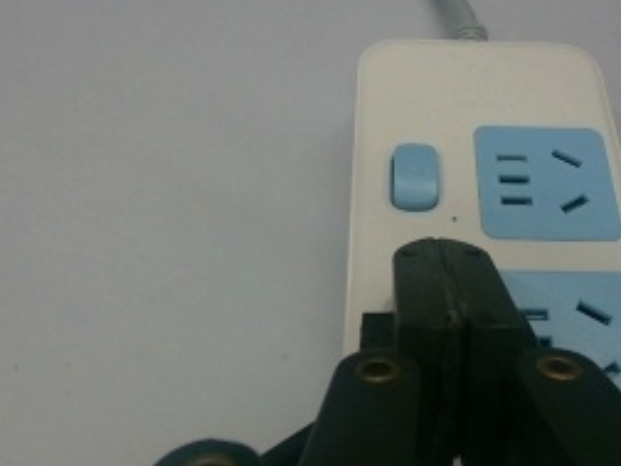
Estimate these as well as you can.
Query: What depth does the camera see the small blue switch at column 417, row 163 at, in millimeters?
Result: 133 mm
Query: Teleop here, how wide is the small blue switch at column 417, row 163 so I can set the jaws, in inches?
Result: 0.4 in
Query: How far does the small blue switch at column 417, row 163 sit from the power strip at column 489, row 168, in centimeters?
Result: 1.8 cm
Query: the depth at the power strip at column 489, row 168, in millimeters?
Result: 135 mm
